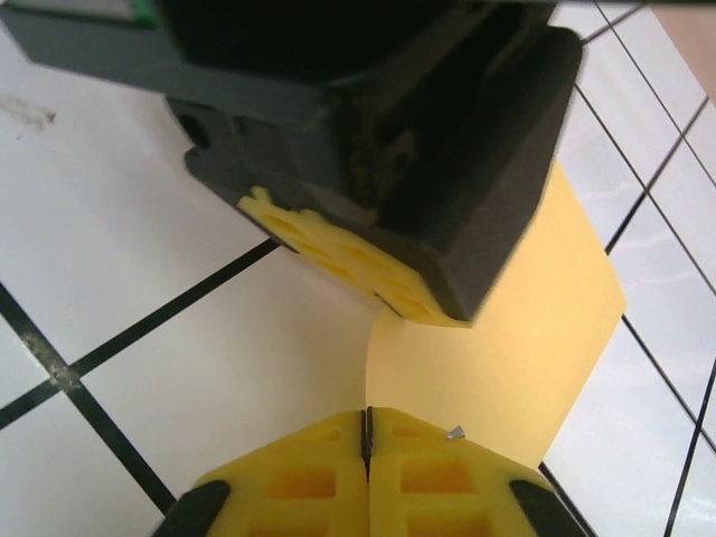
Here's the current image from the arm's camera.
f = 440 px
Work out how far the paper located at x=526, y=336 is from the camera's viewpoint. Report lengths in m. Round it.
about 0.18 m
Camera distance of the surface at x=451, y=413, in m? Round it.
about 0.15 m
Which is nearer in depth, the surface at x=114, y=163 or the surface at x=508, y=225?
the surface at x=508, y=225
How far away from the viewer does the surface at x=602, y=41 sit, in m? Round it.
about 0.31 m
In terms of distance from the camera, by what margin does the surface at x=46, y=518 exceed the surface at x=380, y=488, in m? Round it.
about 0.03 m
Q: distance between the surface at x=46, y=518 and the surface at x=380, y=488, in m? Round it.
about 0.08 m
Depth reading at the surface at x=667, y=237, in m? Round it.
about 0.27 m
